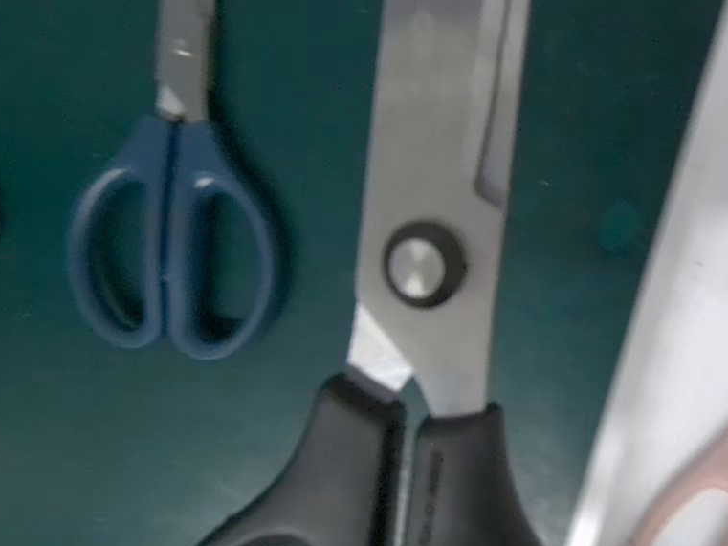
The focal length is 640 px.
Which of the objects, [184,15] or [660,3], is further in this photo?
[184,15]

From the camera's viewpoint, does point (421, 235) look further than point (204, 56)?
No

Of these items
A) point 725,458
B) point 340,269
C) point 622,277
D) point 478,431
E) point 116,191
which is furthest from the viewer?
point 116,191

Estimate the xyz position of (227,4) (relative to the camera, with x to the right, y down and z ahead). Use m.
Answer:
(-0.038, -0.078, 0.233)

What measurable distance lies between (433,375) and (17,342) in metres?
0.223

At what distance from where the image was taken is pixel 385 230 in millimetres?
83

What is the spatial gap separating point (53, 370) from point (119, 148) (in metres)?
0.076

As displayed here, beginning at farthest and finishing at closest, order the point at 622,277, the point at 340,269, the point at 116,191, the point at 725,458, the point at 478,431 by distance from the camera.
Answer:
1. the point at 116,191
2. the point at 340,269
3. the point at 622,277
4. the point at 725,458
5. the point at 478,431

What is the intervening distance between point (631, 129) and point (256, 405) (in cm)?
15.0

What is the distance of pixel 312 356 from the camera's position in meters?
0.228

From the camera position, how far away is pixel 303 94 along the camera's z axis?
0.738 feet

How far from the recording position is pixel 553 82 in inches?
7.67

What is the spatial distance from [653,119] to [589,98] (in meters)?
0.020

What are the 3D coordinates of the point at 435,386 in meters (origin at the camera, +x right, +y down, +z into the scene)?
(0.009, 0.013, 0.082)

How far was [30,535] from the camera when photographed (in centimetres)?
27.1

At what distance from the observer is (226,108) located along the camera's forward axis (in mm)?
235

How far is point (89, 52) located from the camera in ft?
0.827

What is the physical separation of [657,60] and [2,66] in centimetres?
21.5

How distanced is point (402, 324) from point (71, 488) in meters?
0.219

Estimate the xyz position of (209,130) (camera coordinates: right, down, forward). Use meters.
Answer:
(-0.043, -0.040, 0.228)

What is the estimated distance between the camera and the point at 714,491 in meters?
0.174

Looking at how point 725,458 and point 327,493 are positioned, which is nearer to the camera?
point 327,493

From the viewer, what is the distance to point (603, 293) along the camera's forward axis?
7.49 inches
